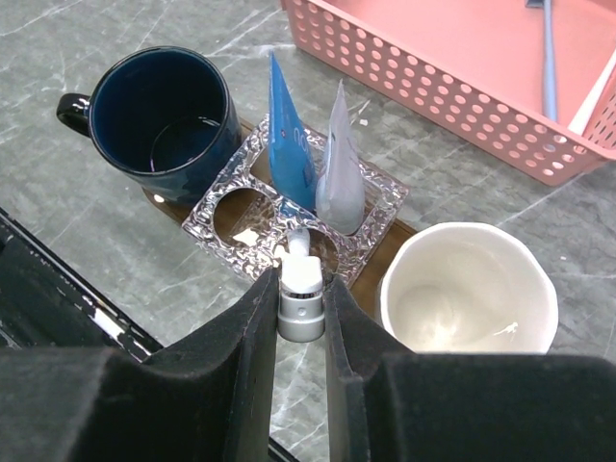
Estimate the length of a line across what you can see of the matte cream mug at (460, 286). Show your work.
Actual size ≈ 8.3 cm
Endpoints: (380, 286), (555, 288)
Size in pixels = √((555 − 380)² + (288 − 286)²) = 175 px
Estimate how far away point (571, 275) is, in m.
0.34
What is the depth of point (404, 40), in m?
0.39
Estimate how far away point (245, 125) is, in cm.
37.5
